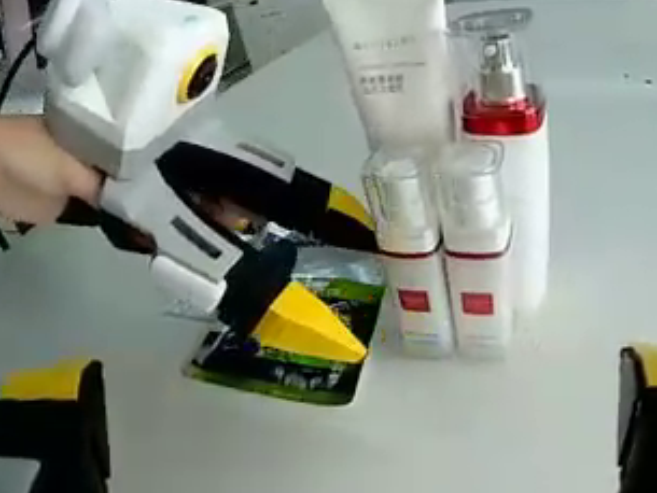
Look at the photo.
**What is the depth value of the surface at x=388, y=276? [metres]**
It's roughly 0.214 m from the lens.

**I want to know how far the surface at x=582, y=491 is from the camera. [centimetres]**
15.7 cm.

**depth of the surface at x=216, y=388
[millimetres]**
It's 268 mm away.

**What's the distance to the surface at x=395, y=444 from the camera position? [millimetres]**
Maybe 211 mm.

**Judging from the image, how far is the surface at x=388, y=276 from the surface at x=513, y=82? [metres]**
Best guess: 0.106 m.

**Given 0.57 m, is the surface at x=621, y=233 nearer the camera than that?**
Yes.

